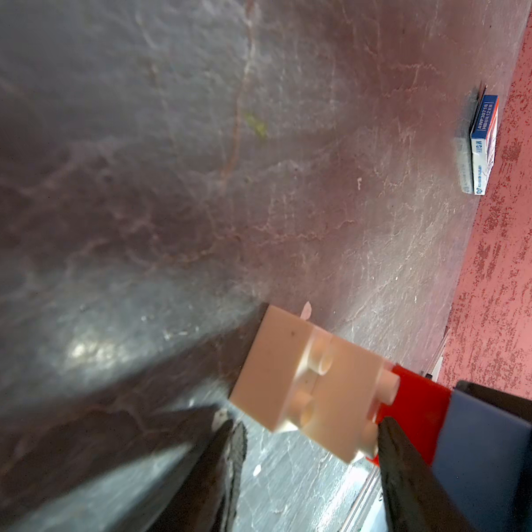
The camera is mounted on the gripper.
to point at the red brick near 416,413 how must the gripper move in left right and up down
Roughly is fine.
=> 33 mm to the right, 9 mm up
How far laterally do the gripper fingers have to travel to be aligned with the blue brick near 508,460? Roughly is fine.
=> 49 mm to the right
